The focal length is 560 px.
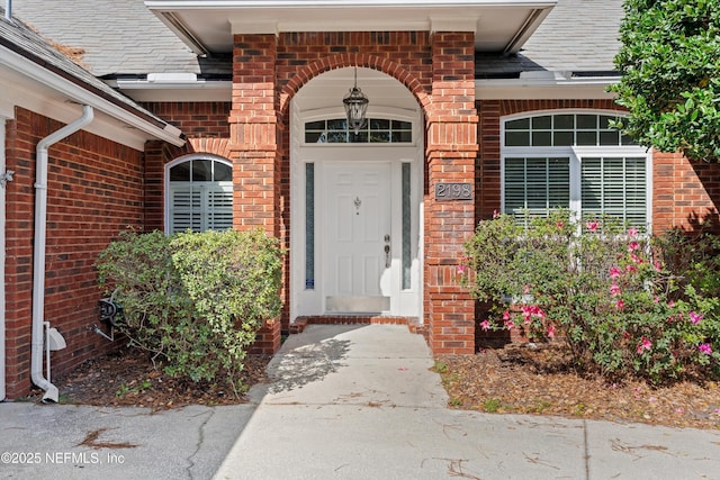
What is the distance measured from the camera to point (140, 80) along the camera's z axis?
682 centimetres

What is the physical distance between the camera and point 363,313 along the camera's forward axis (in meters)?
8.37

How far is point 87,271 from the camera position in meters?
6.06

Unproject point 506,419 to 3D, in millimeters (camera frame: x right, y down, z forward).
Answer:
(1180, 1447, 4531)

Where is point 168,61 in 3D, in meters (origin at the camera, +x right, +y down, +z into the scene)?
(-2.49, -2.33, 7.33)

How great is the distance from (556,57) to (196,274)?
17.7 feet

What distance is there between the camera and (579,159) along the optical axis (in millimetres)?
7324

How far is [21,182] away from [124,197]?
1909mm

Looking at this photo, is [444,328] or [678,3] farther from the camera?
[444,328]

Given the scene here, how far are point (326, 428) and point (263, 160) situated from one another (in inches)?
122

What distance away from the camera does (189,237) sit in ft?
16.6

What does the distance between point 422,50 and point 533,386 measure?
3.77 metres

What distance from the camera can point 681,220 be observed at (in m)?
7.18

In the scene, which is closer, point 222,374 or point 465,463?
point 465,463

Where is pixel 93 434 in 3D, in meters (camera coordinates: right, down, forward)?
(-1.97, 1.44, 4.18)

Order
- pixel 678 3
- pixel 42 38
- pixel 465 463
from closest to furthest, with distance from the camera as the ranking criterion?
1. pixel 465 463
2. pixel 678 3
3. pixel 42 38

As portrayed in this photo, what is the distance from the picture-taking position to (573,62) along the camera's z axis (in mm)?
7199

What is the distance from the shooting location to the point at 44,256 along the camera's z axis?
521cm

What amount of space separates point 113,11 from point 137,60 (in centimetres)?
241

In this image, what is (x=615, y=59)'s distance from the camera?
533cm

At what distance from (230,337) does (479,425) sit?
2216 mm

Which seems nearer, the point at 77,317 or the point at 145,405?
the point at 145,405

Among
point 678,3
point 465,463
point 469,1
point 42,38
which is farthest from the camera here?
point 42,38
